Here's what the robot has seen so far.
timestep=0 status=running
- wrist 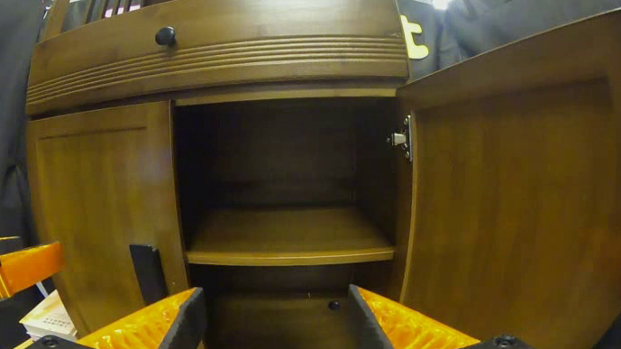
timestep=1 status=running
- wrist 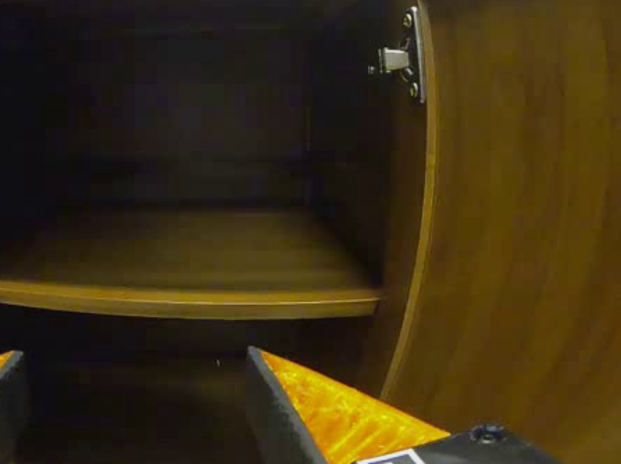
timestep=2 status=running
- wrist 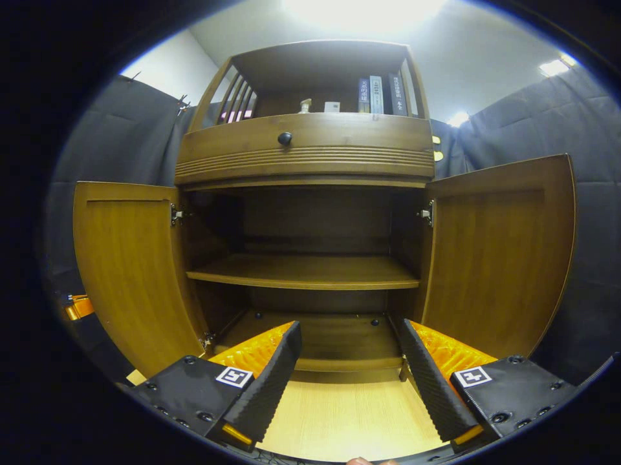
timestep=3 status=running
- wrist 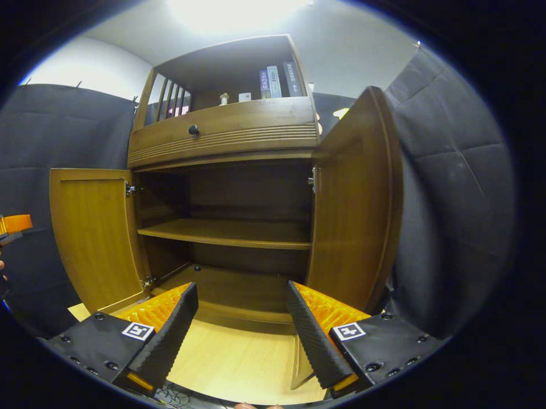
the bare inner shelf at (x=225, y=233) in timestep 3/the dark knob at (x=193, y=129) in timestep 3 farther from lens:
bare inner shelf
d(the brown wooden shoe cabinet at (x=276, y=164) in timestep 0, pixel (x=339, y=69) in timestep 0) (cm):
41
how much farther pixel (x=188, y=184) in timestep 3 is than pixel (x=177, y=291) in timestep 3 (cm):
68
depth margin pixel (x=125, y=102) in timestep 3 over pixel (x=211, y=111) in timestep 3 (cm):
49
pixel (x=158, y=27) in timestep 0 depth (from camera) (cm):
29
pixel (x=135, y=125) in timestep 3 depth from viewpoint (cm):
43
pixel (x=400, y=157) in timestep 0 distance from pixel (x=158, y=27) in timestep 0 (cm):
36
